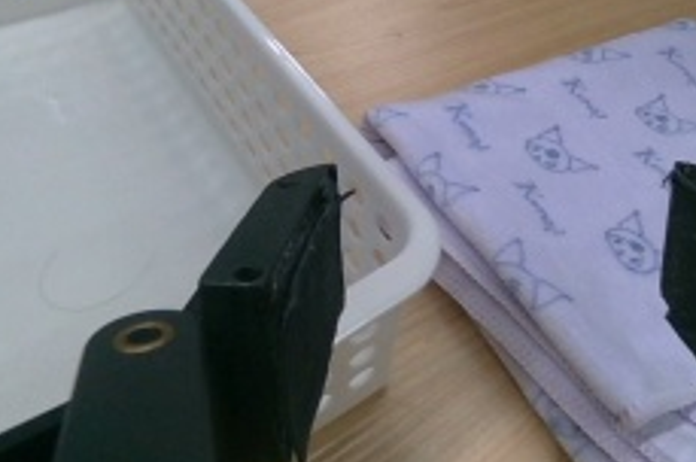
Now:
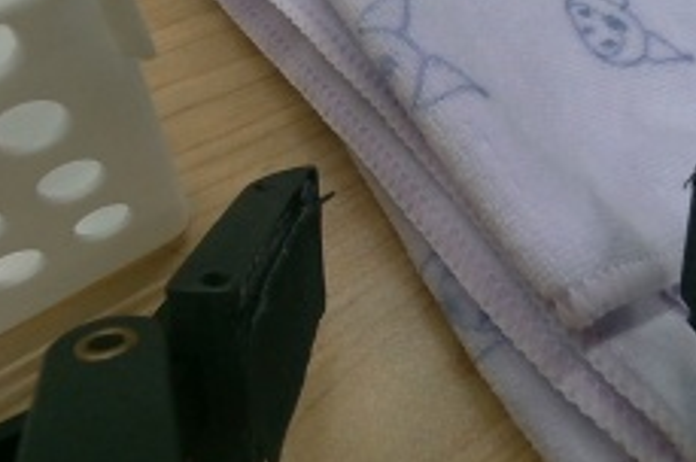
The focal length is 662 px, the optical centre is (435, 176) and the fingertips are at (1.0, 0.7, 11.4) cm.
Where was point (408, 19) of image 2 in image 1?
[523, 257]
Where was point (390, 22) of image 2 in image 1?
[514, 259]
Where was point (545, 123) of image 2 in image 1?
[604, 314]
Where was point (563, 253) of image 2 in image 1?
[623, 388]
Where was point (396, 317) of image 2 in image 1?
[517, 434]
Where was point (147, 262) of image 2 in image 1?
[367, 401]
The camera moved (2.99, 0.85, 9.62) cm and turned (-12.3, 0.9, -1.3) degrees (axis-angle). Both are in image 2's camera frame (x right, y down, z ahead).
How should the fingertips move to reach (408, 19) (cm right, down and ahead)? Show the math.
Match in image 1: (523, 257)
Lens distortion: small
With the camera's turn undone = (523, 257) rotated by (12.3, -0.9, 1.3) degrees = (512, 116)
Parallax in x = 512 - 408 = 104 px
Pixels from centre = 512 - 435 = 77 px
Depth = (focal length · move right - pixels from centre · move ahead) / parallax = (662 · 2.99 - 77 · 9.62) / 104 = (1979.38 - 740.74) / 104 = 1238.64 / 104 = 11.9 cm
Right of the camera = (x - centre x) · depth / focal length = (408 - 435) · 11.9 / 662 = -0.5 cm
Down from the camera = (y - centre y) · depth / focal length = (19 - 176) · 11.9 / 662 = -2.8 cm
From the fingertips = (right, down, depth) - fingertips = (-0.5, -2.8, 11.9) - (1.0, 0.7, 11.4) = (-1.5, -3.5, 0.5) cm
Between the fingers? no
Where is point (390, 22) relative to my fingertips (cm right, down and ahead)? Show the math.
Match in image 1: (514, 259)
Lens distortion: small
With the camera's turn undone = (514, 259) rotated by (12.3, -0.9, 1.3) degrees = (503, 118)
Parallax in x = 503 - 390 = 113 px
Pixels from centre = 503 - 435 = 68 px
Depth = (focal length · move right - pixels from centre · move ahead) / parallax = (662 · 2.99 - 68 · 9.62) / 113 = (1979.38 - 654.16) / 113 = 1325.22 / 113 = 11.7 cm
Right of the camera = (x - centre x) · depth / focal length = (390 - 435) · 11.7 / 662 = -0.8 cm
Down from the camera = (y - centre y) · depth / focal length = (22 - 176) · 11.7 / 662 = -2.7 cm
From the fingertips = (right, down, depth) - fingertips = (-0.8, -2.7, 11.7) - (1.0, 0.7, 11.4) = (-1.8, -3.4, 0.3) cm
Between the fingers? no
